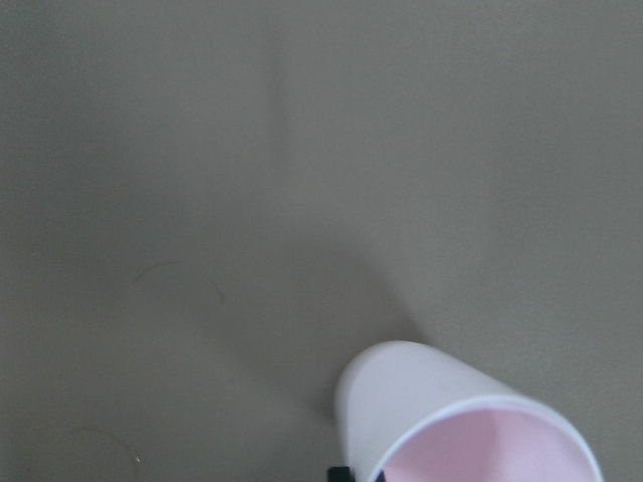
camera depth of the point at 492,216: 8.6 in.
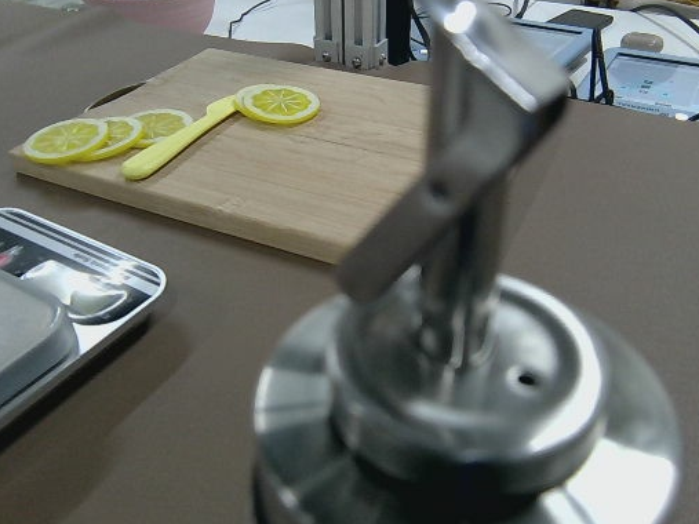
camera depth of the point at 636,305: 13.2 in.
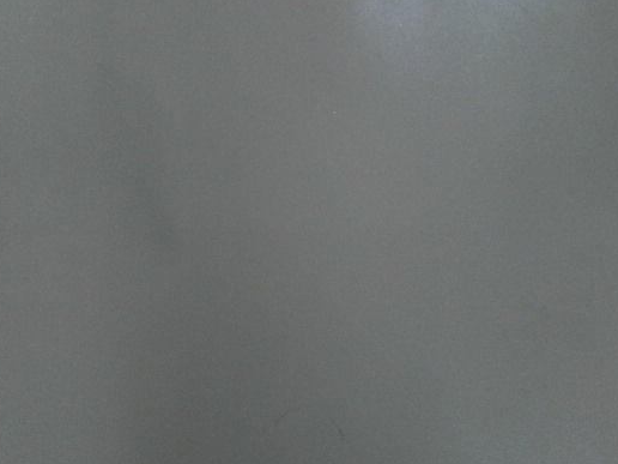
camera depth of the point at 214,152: 13.0 in.
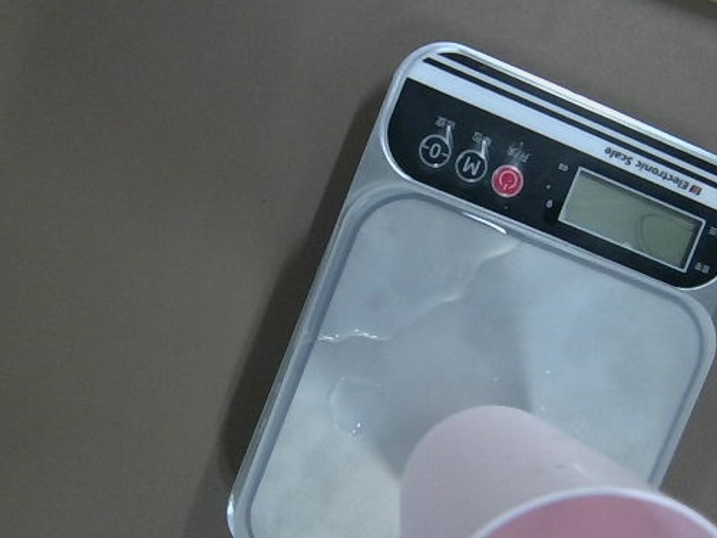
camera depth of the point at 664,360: 9.5 in.
